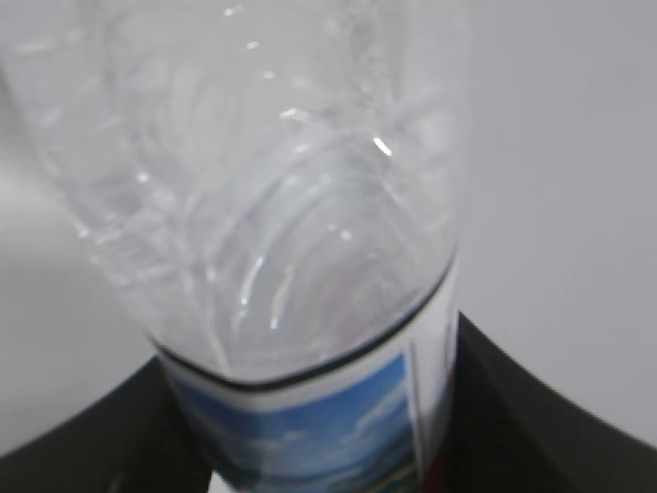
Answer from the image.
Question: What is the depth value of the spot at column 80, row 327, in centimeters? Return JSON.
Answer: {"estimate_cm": 22.3}

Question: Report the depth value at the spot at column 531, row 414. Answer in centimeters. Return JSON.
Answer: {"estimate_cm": 7.3}

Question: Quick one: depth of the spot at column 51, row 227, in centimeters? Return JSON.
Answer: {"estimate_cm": 21.2}

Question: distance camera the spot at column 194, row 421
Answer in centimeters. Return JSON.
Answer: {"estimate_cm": 9.0}

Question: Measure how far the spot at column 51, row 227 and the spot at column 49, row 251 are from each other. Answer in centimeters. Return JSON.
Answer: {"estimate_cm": 1.0}

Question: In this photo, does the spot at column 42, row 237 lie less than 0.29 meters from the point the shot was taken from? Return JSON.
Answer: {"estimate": true}

